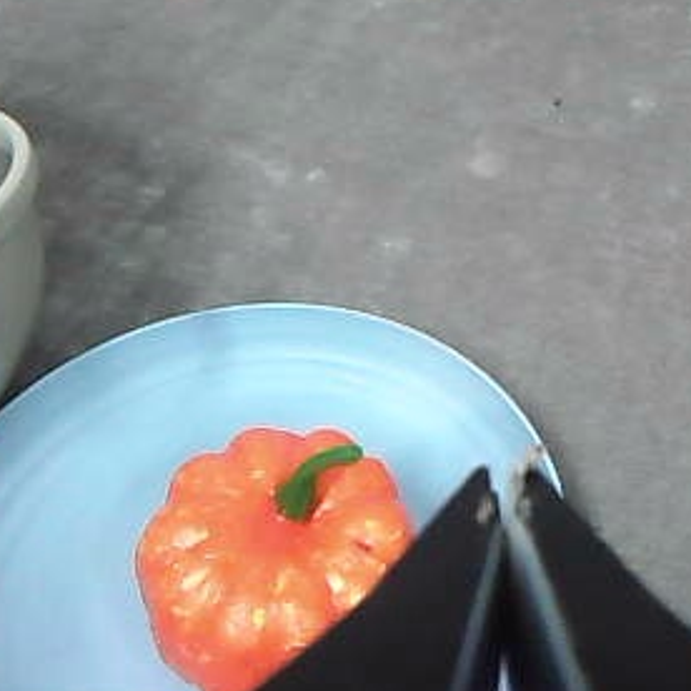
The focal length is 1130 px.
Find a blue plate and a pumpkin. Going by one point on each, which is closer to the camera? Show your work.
Blue plate: at (23, 547), depth ≈ 36.0 cm
Pumpkin: at (274, 554), depth ≈ 30.2 cm
Comparison: 30.2 < 36.0
Answer: pumpkin
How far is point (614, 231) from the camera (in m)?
0.474
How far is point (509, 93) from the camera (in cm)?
53.7
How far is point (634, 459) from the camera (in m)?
0.397
